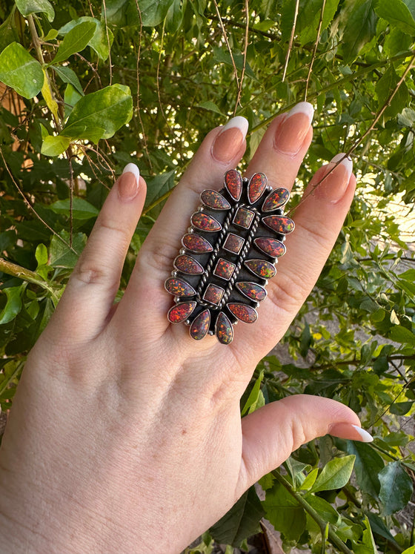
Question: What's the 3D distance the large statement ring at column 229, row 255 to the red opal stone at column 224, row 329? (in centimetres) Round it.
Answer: That's roughly 3 centimetres.

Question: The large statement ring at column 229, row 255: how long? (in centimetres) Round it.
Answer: Looks like 6 centimetres.

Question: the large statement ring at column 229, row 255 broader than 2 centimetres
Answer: yep

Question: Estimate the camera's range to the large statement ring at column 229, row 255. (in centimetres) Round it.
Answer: It's 24 centimetres away.

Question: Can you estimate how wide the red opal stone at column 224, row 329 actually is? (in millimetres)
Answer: Roughly 6 millimetres.

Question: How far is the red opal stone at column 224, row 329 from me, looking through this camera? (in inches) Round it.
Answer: Roughly 9 inches.

